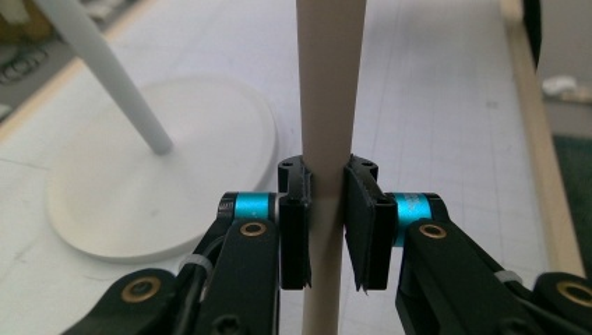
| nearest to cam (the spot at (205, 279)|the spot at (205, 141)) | spot at (205, 279) |
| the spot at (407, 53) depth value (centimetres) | 34.1 |
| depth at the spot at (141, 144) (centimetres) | 27.8 |
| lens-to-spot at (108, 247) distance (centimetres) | 21.8 |
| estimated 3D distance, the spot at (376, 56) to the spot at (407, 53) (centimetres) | 3.5 |
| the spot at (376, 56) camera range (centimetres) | 34.4 |
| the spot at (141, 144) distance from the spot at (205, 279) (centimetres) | 25.0 |
